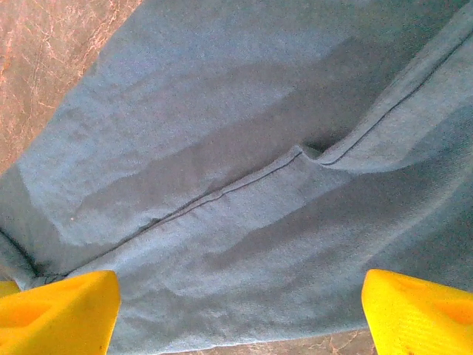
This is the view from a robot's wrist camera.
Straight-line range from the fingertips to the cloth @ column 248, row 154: 0.08 meters.
